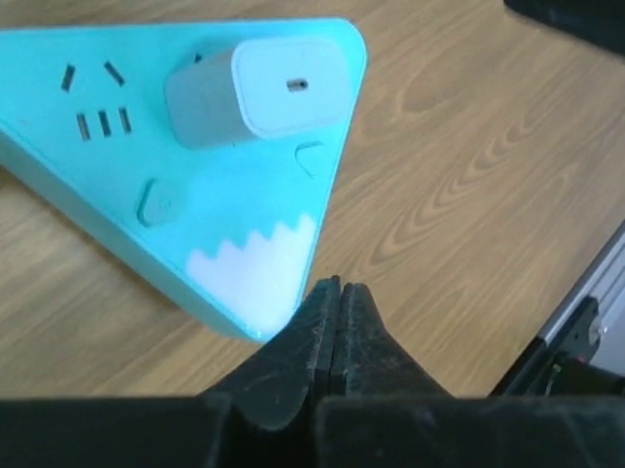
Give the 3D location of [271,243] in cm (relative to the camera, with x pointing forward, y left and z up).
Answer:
(21.6, 1.5, -0.3)

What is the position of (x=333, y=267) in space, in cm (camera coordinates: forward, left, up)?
(30.6, -1.2, -1.7)

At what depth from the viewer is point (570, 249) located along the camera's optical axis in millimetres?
507

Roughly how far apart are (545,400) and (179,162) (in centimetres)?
17.3

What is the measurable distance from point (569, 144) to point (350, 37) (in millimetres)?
300

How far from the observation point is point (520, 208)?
428mm

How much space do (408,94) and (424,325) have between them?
0.149 meters

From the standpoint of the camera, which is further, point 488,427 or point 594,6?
point 594,6

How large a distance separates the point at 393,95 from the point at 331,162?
97mm

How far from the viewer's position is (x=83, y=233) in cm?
21.6

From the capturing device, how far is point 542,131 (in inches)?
16.86

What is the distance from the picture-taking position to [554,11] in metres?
0.113

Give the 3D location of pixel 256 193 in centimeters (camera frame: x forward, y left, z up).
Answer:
(21.3, 2.0, 1.5)

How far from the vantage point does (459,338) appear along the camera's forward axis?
406mm

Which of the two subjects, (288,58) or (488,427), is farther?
(288,58)

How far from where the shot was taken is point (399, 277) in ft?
1.133

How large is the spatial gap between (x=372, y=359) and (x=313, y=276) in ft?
0.676

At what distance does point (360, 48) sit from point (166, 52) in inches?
3.48

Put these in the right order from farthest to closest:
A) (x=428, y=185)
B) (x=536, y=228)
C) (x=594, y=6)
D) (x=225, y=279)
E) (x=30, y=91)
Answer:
(x=536, y=228) → (x=428, y=185) → (x=225, y=279) → (x=30, y=91) → (x=594, y=6)

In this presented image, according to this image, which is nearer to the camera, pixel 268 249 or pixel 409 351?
pixel 268 249

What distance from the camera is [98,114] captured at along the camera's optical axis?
6.97 inches

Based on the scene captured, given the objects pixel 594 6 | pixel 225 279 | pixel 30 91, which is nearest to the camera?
pixel 594 6

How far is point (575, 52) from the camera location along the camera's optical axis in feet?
1.448
